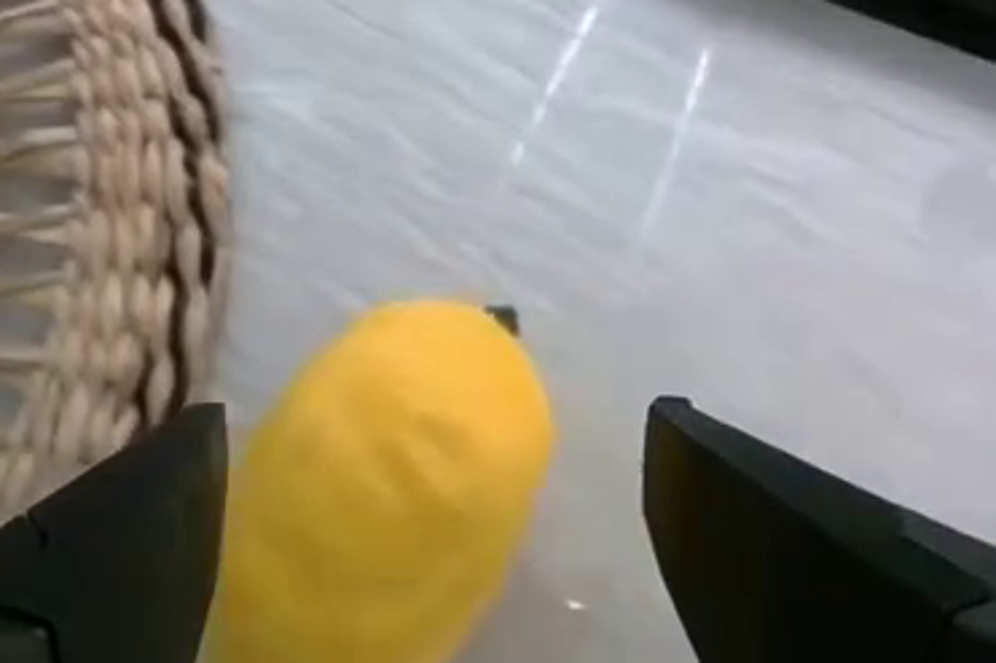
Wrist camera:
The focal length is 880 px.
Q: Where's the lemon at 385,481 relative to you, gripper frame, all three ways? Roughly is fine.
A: 1 cm to the left, 1 cm down and 0 cm forward to get there.
